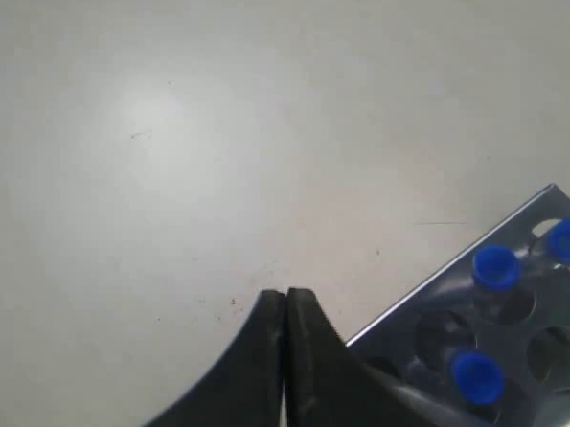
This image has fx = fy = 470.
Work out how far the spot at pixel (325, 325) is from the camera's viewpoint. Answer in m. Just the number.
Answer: 0.097
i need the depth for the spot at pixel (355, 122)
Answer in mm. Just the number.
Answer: 280
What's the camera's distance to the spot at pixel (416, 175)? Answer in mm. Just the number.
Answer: 264
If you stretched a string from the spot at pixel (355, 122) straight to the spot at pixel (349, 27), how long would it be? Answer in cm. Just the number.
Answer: 6.9
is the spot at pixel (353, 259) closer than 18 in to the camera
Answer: yes
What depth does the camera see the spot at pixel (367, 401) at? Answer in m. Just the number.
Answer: 0.071
